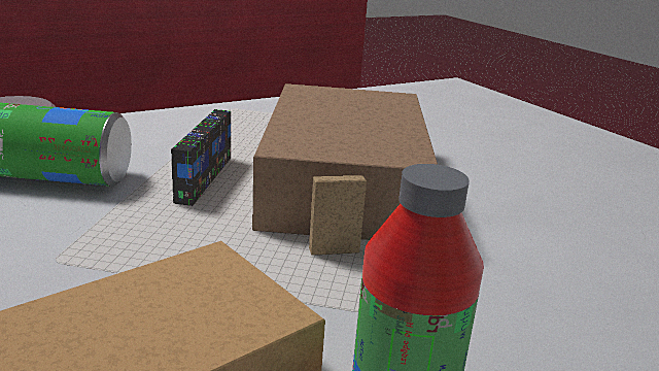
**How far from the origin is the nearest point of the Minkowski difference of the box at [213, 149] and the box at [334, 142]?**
Approx. 0.046 metres.

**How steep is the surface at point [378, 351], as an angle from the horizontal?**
Approx. 90 deg.

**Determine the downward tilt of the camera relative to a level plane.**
Approx. 24 deg.

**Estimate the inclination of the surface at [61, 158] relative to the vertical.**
Approx. 2 deg.

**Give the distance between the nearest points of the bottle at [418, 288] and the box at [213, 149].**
Approx. 0.248 metres.

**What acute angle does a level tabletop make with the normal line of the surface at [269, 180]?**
Approx. 0 deg.

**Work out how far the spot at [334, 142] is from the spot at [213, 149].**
Approx. 0.127 metres.

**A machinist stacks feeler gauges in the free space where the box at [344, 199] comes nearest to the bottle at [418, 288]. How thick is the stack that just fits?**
Approx. 0.135 metres.

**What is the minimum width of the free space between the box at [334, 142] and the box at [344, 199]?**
Approx. 0.013 metres.

